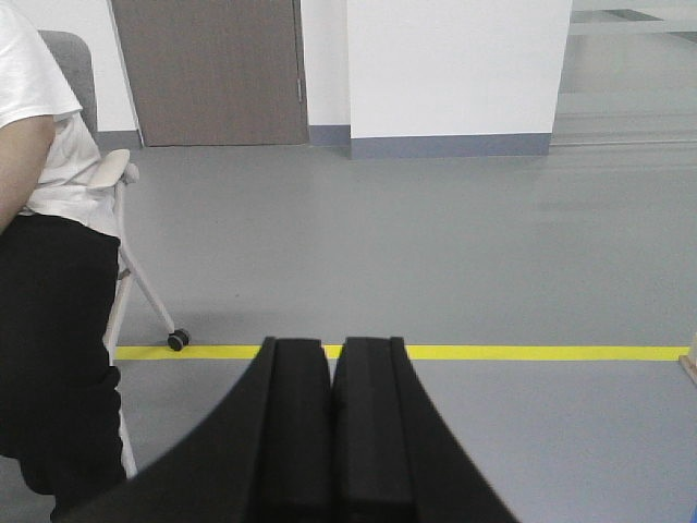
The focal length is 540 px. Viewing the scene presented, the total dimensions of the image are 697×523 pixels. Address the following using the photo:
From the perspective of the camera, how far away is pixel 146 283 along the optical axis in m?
1.212

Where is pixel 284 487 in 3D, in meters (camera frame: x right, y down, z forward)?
(-0.008, 0.037, 0.082)

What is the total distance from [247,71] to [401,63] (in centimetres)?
78.8

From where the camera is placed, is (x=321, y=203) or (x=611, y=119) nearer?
(x=321, y=203)

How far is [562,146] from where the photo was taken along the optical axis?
270.1 cm

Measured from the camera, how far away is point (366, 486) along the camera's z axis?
0.078 m

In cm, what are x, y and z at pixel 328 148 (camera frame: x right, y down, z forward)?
(-5.1, -47.0, 282.4)

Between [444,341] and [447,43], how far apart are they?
1.487 meters

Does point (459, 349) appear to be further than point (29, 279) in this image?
Yes

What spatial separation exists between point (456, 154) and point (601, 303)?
1229 mm

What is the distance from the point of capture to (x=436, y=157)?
265.2cm

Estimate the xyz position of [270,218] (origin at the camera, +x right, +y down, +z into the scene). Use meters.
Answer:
(-0.266, -0.081, 2.140)

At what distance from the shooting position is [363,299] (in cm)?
164.5

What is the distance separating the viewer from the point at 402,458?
0.083 metres

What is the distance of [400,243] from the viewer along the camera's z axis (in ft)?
6.341

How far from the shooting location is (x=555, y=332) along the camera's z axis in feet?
4.844

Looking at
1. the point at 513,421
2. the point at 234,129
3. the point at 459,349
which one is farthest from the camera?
the point at 234,129

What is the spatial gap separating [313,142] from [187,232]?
1052mm

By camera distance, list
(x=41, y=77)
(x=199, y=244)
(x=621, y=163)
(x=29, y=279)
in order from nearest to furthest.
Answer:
(x=29, y=279) < (x=41, y=77) < (x=199, y=244) < (x=621, y=163)

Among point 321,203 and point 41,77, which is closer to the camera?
point 41,77

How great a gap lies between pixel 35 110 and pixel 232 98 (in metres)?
1.989

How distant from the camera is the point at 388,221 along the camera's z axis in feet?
6.837

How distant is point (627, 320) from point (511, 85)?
52.28 inches
